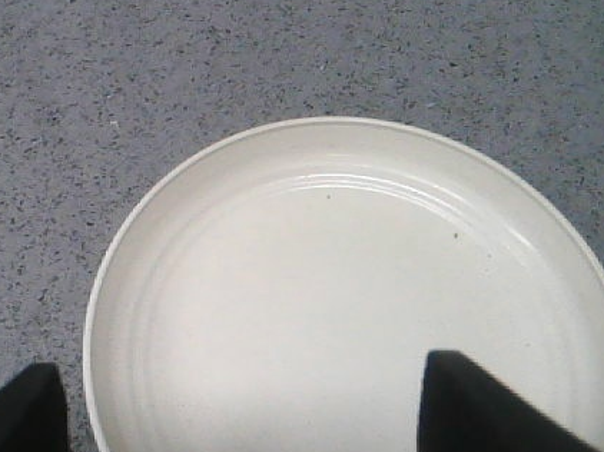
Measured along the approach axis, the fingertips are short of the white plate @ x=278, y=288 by 160 mm.
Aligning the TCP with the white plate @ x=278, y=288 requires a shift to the right.
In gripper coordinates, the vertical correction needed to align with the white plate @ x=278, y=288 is 59 mm down.
